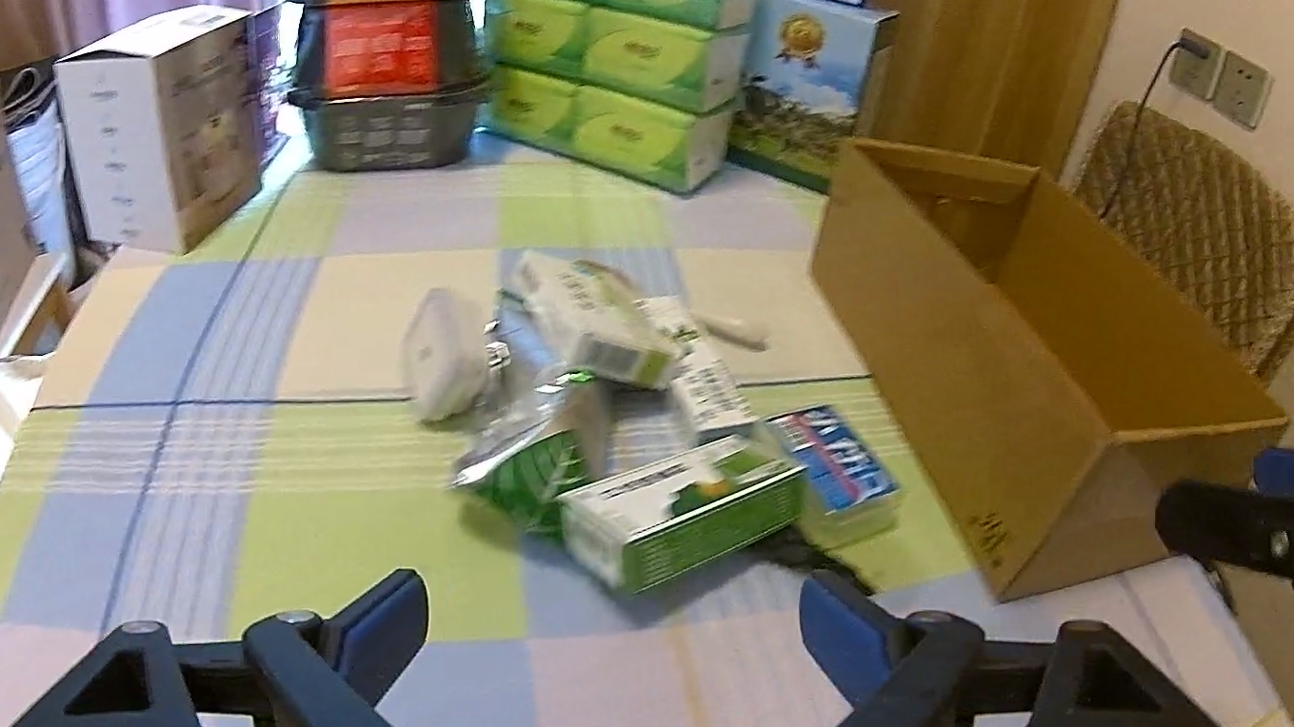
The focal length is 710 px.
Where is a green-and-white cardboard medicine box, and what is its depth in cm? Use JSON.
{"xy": [642, 526], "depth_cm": 30.4}
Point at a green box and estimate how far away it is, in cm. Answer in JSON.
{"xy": [536, 32], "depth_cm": 63.5}
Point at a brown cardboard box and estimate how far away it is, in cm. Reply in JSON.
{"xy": [1049, 381], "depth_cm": 30.2}
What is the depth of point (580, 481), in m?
0.358
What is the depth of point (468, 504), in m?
0.371
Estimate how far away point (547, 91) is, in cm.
66.9
